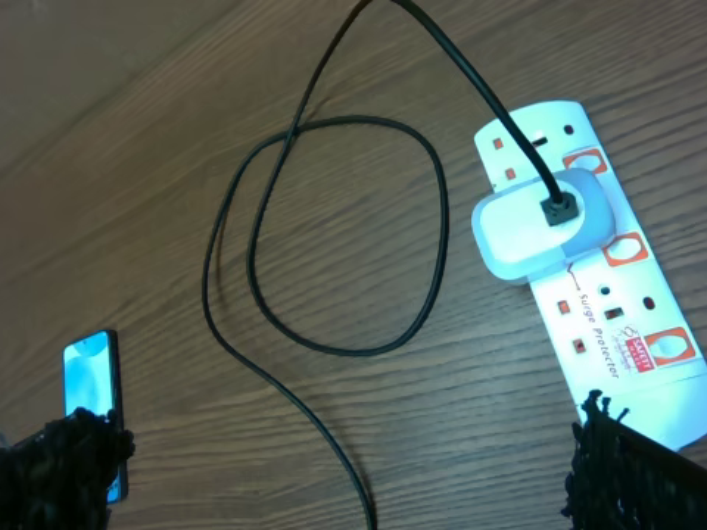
Estimate the distance from the camera to point (230, 270). -> Close to 0.422 m.
Depth of point (370, 248) from the viewer? -> Roughly 0.360 m.
Camera distance of point (137, 477)? -> 0.431 m, roughly.
Measure the straight-line distance from point (492, 61) to point (267, 452). -> roughly 0.338 m
What is the distance between the camera and point (572, 448)? -> Its depth is about 0.276 m.
Compute the norm of the vector from point (230, 270) to point (370, 248). -> Close to 0.137 m.
Range to point (492, 61)? -> Approximately 0.340 m.
